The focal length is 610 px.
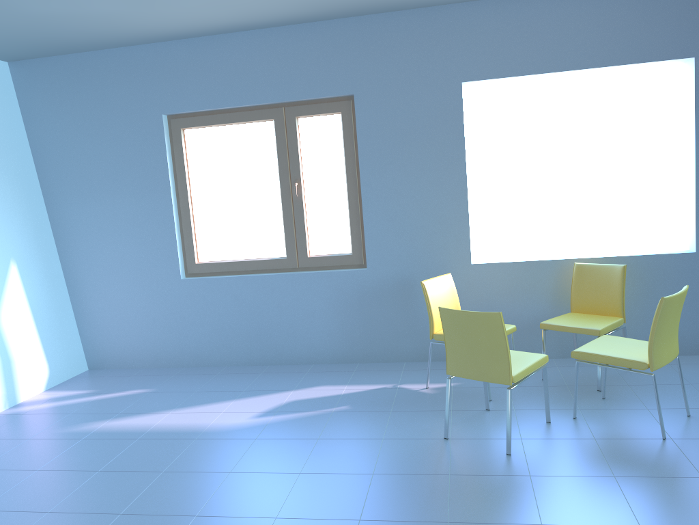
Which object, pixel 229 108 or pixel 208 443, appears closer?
pixel 208 443

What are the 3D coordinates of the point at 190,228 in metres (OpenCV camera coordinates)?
(-1.24, -0.26, 4.73)

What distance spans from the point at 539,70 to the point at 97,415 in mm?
3690

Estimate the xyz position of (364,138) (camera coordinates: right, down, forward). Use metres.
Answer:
(0.11, -0.89, 4.34)

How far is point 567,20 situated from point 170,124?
293 centimetres

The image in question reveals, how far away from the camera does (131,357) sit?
16.1ft

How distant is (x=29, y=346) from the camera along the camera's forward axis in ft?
14.5

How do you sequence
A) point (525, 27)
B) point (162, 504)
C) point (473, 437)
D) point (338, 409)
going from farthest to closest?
point (525, 27), point (338, 409), point (473, 437), point (162, 504)

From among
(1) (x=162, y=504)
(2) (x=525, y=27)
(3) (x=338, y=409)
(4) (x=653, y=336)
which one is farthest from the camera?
(2) (x=525, y=27)

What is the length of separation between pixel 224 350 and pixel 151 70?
2.20 m

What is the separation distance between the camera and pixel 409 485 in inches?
106

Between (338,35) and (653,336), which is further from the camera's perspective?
(338,35)

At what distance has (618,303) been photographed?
12.7 ft

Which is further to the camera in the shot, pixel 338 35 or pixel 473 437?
pixel 338 35

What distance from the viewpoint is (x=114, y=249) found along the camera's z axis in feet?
15.8

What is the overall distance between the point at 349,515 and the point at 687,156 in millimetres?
3324

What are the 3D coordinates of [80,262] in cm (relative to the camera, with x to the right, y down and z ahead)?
(-217, 0, 488)

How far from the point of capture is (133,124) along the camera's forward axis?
4.64 m

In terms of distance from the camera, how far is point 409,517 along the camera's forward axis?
243 cm

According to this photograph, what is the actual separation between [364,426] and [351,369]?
42.2 inches

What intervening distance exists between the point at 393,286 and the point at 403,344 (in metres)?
0.44

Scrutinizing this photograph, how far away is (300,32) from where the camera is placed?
432cm

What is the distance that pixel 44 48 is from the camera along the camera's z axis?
4443 millimetres
